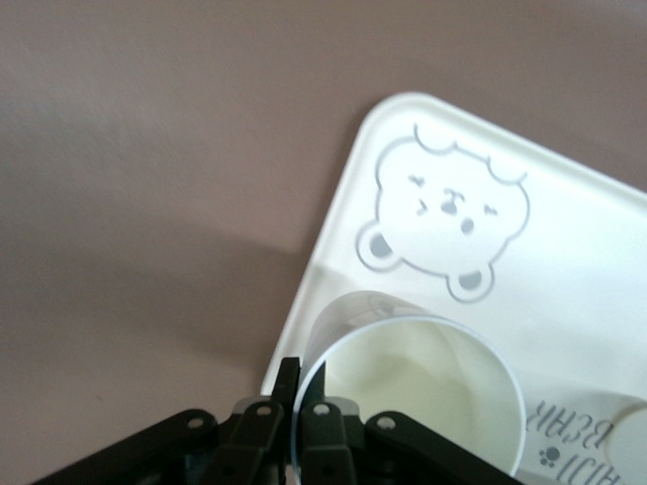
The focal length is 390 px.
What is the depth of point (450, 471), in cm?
9.3
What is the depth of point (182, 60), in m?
0.213
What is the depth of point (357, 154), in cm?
22.2
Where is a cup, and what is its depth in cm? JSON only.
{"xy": [394, 356], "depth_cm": 20.7}
